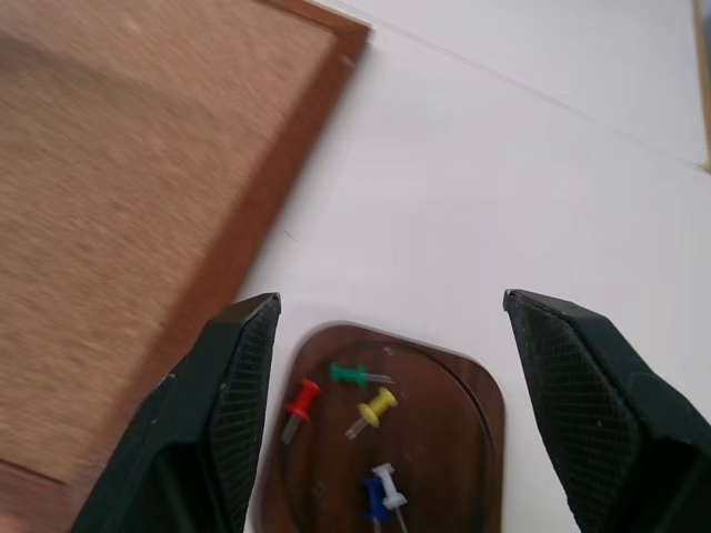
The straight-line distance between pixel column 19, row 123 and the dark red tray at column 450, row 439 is 22.2 cm.
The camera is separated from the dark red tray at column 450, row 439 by 16.6 cm.
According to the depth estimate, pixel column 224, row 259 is 17.8 cm from the camera.
